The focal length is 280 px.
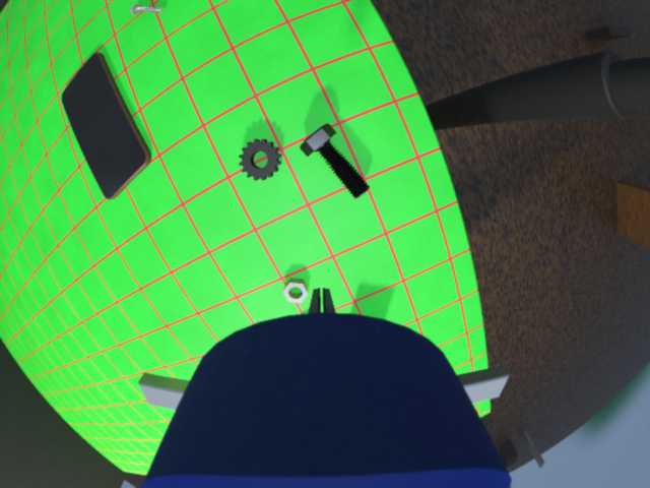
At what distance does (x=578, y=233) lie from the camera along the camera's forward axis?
121.2 centimetres

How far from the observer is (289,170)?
21.5cm

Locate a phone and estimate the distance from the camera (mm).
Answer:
(105, 127), 185 mm

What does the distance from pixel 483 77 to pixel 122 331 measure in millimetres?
1473

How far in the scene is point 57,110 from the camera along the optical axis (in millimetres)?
178

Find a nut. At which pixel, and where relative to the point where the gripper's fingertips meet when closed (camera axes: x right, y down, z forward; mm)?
(293,295), offset (-27, 22, 108)

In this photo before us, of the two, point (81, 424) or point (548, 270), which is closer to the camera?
point (81, 424)

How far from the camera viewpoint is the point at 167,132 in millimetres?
200

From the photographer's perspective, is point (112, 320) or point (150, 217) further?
point (112, 320)

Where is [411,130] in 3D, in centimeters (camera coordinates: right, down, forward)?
(7.1, -9.2, 20.6)

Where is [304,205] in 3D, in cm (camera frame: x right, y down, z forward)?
(-1.7, -3.1, 22.4)

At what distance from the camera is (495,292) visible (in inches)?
51.54

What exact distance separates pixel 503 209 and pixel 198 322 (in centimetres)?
137.4

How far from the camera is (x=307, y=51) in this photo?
0.601 feet

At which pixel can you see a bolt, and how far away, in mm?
[334, 160], 196 mm

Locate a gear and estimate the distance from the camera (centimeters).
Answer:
(250, 159), 20.0 centimeters

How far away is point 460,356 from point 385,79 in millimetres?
302

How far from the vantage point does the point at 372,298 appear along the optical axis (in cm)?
25.3

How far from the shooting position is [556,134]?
1031 millimetres

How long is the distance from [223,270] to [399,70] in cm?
23.1

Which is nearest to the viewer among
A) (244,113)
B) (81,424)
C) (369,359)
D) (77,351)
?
(369,359)
